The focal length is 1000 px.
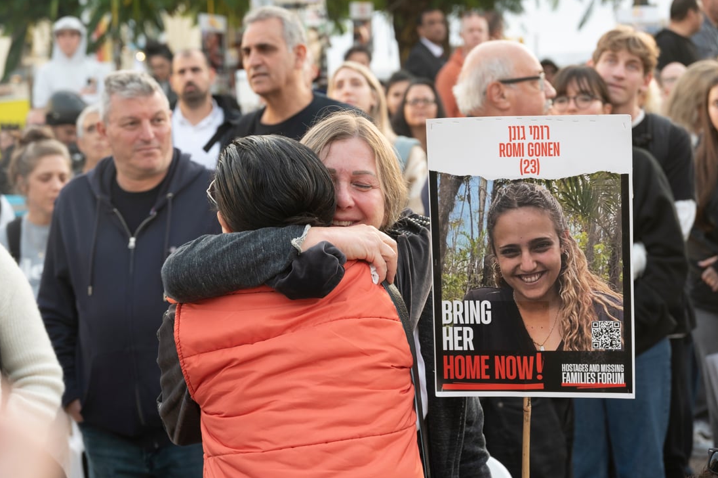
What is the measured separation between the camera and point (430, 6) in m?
14.4

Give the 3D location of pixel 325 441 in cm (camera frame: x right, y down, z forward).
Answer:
(-7, 43, 214)

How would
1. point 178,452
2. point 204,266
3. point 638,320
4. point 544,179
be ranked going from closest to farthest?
point 204,266
point 544,179
point 178,452
point 638,320

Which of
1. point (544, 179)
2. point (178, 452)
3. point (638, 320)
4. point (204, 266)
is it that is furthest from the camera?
point (638, 320)

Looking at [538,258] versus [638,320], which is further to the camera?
[638,320]

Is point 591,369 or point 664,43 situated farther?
point 664,43

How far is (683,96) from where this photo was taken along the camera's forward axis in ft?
21.8

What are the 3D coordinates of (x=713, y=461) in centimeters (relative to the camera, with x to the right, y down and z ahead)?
(99, 62, 279)

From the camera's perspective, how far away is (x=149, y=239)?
4.17m

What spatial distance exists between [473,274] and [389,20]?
43.3 ft

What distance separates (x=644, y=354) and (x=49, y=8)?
11.4 metres

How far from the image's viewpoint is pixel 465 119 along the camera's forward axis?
8.69 ft

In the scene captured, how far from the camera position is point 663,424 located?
4900 millimetres

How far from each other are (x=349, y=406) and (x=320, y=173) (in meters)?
0.54

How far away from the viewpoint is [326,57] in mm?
9191

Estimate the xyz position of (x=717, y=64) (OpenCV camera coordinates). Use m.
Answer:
(2.36, -1.15, 6.61)

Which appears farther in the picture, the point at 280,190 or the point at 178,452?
the point at 178,452

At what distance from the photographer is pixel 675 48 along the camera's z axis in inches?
415

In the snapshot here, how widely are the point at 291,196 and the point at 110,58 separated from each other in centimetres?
1958

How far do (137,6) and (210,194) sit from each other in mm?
10237

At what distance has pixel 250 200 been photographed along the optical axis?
227 centimetres

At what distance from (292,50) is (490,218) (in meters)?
2.70

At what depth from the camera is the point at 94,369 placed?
4.12 m
